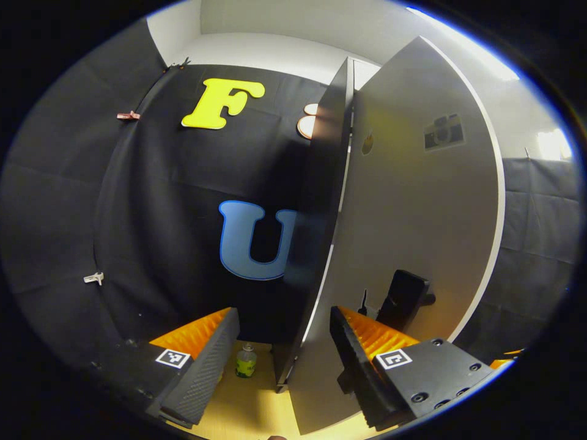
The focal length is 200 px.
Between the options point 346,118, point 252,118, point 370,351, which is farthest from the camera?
point 252,118

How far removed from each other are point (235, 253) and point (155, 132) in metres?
0.612

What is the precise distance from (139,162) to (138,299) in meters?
0.601

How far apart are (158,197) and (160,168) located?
0.388 feet

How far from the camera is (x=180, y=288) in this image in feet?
1.930

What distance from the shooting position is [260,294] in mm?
665

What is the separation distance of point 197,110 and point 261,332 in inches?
41.36

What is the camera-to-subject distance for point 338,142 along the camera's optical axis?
1.111ft

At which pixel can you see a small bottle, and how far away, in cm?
(246, 360), 41.5 cm

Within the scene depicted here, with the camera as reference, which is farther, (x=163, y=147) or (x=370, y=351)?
(x=163, y=147)

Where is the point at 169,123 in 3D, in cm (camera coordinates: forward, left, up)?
(54.9, 46.7, 42.3)

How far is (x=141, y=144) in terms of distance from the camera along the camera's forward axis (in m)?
0.509

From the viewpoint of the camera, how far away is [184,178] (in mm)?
585

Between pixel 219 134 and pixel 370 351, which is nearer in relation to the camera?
pixel 370 351

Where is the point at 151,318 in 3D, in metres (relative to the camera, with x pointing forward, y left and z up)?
(0.540, 0.575, -0.461)

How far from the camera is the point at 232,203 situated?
2.082 ft

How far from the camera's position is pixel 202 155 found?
60.1cm

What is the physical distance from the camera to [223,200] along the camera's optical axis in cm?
62.9
